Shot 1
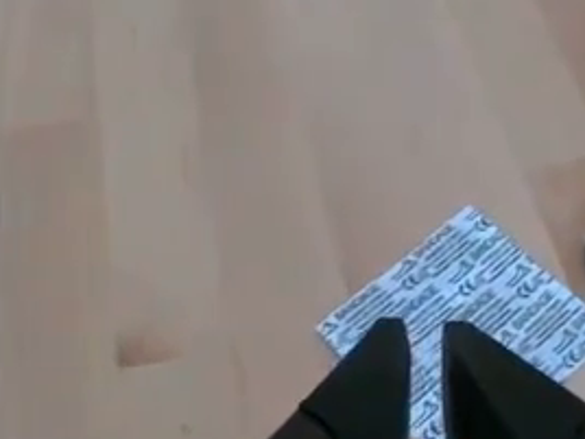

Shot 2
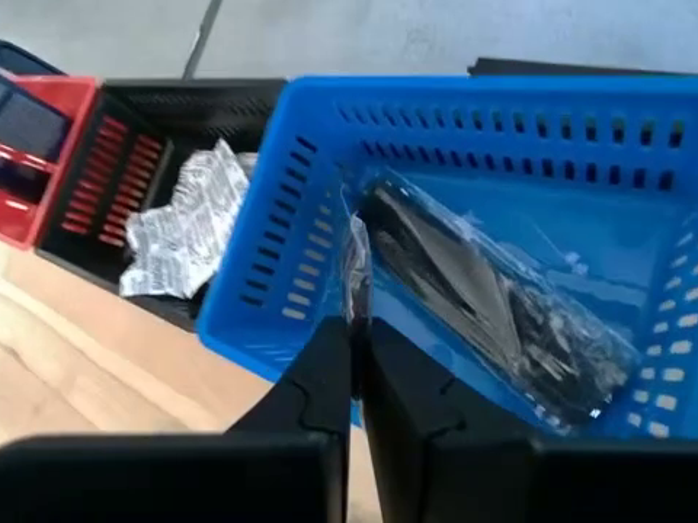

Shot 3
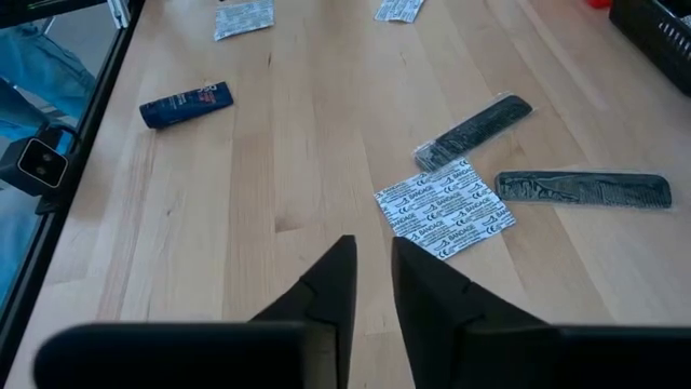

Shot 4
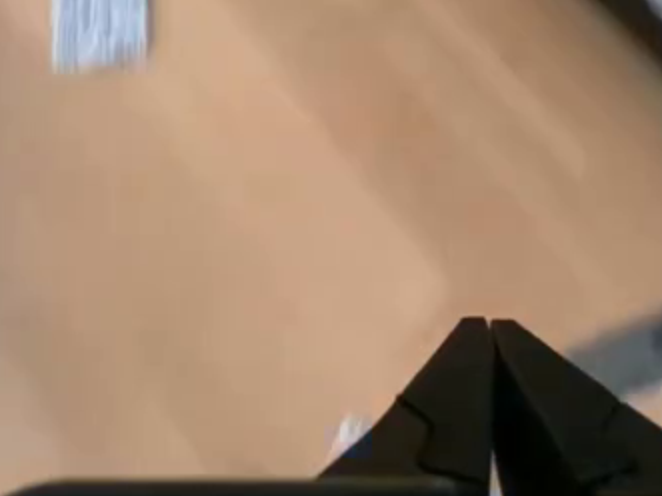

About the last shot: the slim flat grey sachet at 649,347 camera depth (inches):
11
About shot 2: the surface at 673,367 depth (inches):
5
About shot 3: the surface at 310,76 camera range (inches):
17
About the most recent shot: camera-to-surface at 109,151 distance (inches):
14
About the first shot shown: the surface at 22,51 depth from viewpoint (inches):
15
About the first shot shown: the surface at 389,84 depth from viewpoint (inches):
14
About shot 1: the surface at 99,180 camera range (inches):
13
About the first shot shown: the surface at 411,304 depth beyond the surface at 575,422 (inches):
9
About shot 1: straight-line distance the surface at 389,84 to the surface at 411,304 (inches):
5
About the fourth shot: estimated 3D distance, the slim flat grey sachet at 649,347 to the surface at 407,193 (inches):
5
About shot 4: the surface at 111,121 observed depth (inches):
14
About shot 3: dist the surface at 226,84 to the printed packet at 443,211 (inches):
12
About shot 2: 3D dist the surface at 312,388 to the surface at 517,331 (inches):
5
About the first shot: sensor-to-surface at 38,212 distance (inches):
13
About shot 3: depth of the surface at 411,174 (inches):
13
